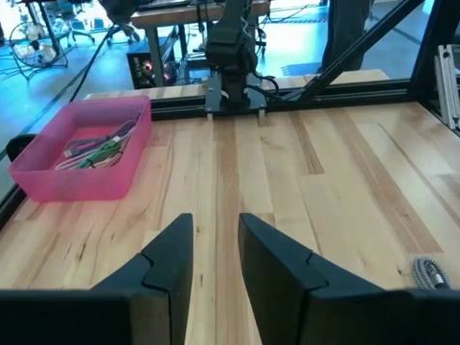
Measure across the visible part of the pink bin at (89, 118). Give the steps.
Physical span: about 21.4 cm
Edge pixels: (19, 156), (145, 146)
Span in pixels = sqrt((145 - 19)^2 + (156 - 146)^2) = 126 px
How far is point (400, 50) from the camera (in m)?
2.94
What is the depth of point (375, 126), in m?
0.56
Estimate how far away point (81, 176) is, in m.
0.46
